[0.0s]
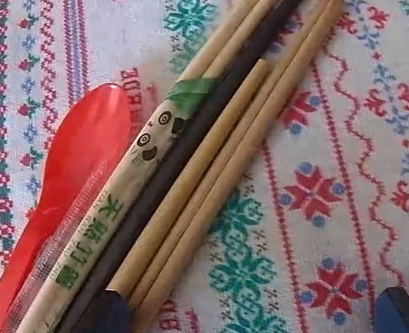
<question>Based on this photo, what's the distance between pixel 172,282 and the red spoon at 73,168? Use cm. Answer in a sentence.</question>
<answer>The estimated distance from the red spoon at 73,168 to pixel 172,282 is 4.8 cm.</answer>
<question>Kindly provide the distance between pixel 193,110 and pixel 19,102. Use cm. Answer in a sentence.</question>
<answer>The actual distance between pixel 193,110 and pixel 19,102 is close to 6.9 cm.</answer>
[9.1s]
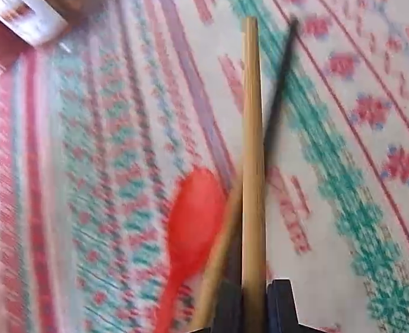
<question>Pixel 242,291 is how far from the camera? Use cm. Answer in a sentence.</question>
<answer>From the viewpoint of this photo, pixel 242,291 is 11.5 cm away.</answer>
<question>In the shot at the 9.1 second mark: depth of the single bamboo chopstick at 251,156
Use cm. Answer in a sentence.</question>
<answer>From the lens, the single bamboo chopstick at 251,156 is about 14.7 cm away.</answer>
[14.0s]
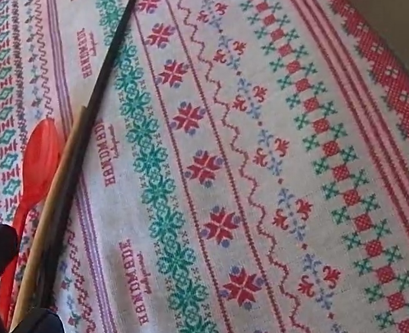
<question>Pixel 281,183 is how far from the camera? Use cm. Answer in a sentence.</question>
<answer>In this image, the depth of pixel 281,183 is roughly 18.6 cm.</answer>
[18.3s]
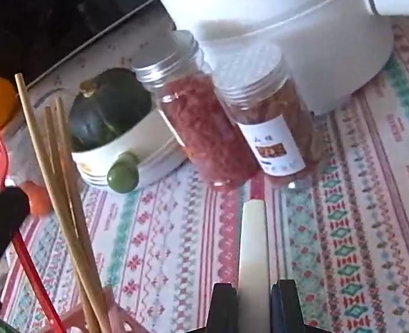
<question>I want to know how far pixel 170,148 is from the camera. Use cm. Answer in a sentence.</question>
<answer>The distance between the lens and pixel 170,148 is 45.6 cm.</answer>
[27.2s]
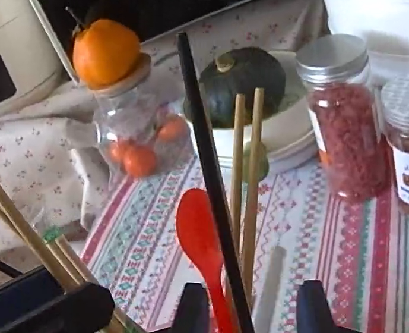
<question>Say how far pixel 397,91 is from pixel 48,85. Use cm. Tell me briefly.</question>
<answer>Straight-line distance, pixel 397,91 to pixel 48,85: 55.0 cm.</answer>
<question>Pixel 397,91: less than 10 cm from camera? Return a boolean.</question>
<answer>false</answer>
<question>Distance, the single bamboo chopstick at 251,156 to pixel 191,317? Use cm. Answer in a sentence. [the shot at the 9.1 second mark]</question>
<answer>Going straight from the single bamboo chopstick at 251,156 to pixel 191,317 covers 7.5 cm.</answer>
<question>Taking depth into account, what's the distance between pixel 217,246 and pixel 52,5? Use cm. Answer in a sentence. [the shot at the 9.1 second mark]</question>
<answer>The direct distance between pixel 217,246 and pixel 52,5 works out to 19.0 cm.</answer>
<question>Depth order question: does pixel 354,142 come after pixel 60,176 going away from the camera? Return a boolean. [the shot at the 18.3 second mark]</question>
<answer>true</answer>
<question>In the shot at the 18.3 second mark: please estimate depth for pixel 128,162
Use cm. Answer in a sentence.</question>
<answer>The depth of pixel 128,162 is 41.8 cm.</answer>
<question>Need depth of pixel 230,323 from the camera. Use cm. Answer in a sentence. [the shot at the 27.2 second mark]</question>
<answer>The distance between the lens and pixel 230,323 is 22.9 cm.</answer>
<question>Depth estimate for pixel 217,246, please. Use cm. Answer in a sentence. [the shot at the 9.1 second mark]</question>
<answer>The scene depth at pixel 217,246 is 18.0 cm.</answer>
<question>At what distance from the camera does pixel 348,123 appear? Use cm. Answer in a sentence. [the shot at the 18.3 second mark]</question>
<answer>The estimated depth of pixel 348,123 from the camera is 41.2 cm.</answer>
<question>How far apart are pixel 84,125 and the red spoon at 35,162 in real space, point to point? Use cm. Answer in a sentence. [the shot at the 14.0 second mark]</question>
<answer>The Euclidean distance from pixel 84,125 to the red spoon at 35,162 measures 3.6 cm.</answer>
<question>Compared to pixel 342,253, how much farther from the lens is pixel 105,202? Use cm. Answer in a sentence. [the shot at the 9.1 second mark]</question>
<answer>Subtracting the depth of pixel 342,253 from that of pixel 105,202 gives 7.0 cm.</answer>
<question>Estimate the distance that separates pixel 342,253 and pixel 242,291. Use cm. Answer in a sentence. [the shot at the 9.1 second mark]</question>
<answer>Taking depth into account, pixel 342,253 and pixel 242,291 are 6.2 cm apart.</answer>
